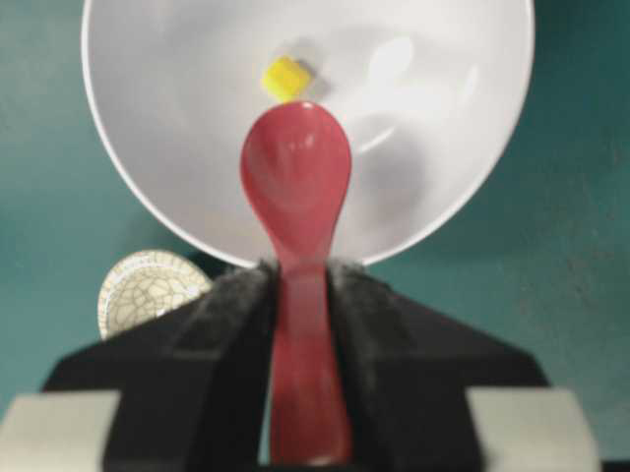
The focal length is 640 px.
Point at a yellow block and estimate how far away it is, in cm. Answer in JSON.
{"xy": [285, 77], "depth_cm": 23.3}
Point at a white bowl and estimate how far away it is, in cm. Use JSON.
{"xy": [176, 186], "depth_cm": 22.9}
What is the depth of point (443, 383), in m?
0.081
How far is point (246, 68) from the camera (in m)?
0.248
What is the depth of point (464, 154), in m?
0.202
